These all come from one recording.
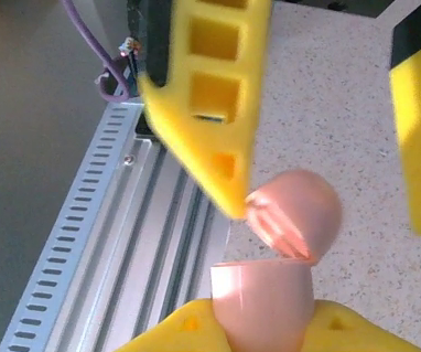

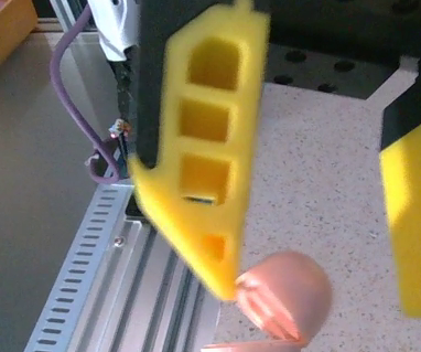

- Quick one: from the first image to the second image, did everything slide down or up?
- Down
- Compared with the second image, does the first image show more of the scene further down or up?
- Down
